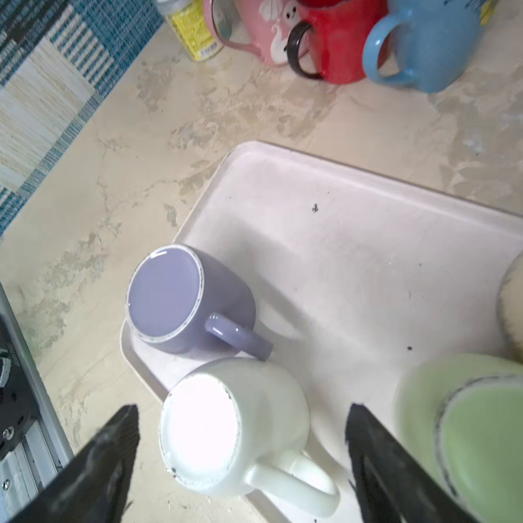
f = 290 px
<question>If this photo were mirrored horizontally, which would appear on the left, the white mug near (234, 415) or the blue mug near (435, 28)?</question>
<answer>the blue mug</answer>
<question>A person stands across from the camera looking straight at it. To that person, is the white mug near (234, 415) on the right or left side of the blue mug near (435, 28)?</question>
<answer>right</answer>
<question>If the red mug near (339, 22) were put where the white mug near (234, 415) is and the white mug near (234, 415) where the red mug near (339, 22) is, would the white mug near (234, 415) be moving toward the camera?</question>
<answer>no</answer>
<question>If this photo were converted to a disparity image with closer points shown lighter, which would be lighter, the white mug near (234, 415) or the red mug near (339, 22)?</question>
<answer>the white mug</answer>
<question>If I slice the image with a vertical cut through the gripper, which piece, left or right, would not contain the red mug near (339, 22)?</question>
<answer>left</answer>
